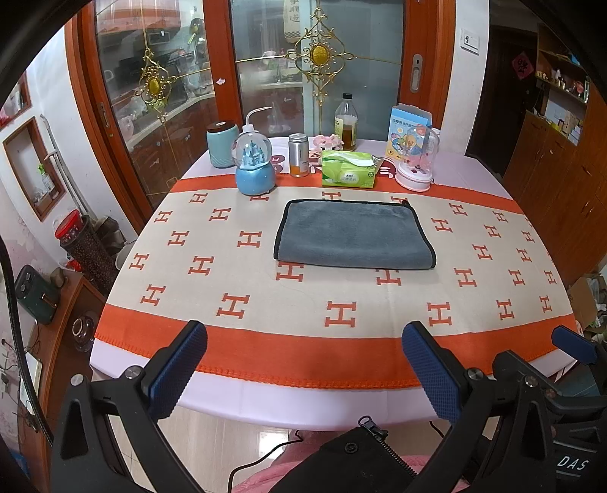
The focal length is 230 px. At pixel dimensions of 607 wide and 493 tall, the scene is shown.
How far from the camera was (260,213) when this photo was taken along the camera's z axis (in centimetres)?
51.9

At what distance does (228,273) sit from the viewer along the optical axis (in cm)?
41.5

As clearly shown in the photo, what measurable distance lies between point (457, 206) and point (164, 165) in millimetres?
1286

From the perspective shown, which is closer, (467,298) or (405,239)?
(467,298)

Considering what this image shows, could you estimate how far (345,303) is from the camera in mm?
369

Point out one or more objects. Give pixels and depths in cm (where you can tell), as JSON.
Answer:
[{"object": "glass dome ornament", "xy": [416, 159]}, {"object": "oil bottle", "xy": [346, 123], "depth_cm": 64.2}, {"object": "green tissue pack", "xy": [349, 168], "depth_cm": 53.4}, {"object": "teal jar", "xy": [223, 144], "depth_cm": 61.6}, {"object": "blue snow globe", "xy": [255, 167], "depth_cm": 51.5}, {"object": "grey towel", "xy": [352, 235], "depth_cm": 45.1}]

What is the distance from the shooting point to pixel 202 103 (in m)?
0.762

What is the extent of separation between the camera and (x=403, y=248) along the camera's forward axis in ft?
1.362

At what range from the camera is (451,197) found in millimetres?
556

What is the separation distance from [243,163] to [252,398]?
18.93 inches

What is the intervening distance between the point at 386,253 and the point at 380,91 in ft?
2.278

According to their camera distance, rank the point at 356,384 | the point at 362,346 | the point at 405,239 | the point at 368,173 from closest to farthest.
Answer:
the point at 356,384
the point at 362,346
the point at 405,239
the point at 368,173

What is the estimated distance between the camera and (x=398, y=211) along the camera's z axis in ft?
1.617

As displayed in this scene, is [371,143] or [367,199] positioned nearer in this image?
[367,199]

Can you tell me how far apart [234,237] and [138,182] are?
1045mm

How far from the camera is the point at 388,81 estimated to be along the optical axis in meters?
0.645

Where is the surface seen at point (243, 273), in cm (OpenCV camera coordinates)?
(-10.6, 3.0, 41.4)

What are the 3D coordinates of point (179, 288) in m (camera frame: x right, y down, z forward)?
(-0.230, 0.060, 0.394)
